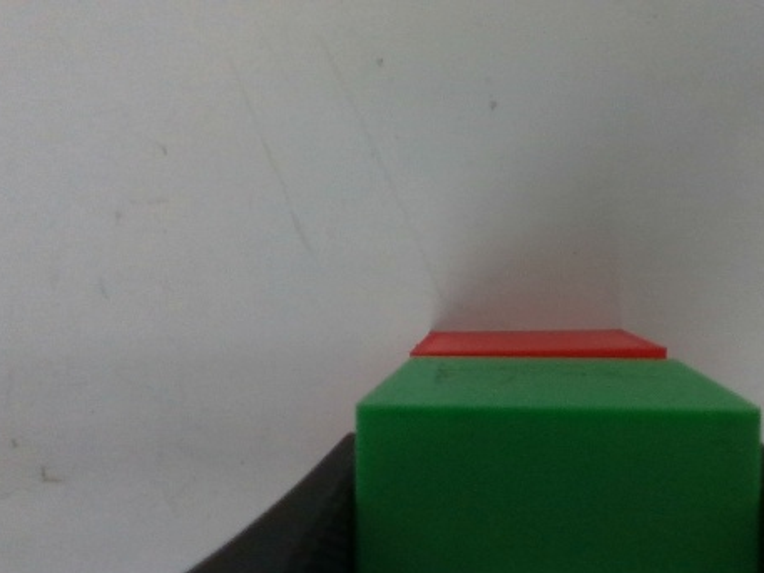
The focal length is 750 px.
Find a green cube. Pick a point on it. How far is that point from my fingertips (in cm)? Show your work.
Where the fingertips would meet: at (538, 508), depth ≈ 11.9 cm
Green cube: at (557, 473), depth ≈ 8.9 cm
Forward = object depth − fingertip depth = 8.9 − 11.9 = -3.0 cm
Right of the fingertips ≈ 0.0 cm
Down from the fingertips ≈ -1.2 cm
Straight-line distance = √(forward² + right² + down²) = √((-3.0)² + 0.0² + (-1.2)²) = 3.2 cm
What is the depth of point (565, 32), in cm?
18.8
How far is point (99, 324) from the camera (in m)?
0.182
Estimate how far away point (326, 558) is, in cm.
9.1
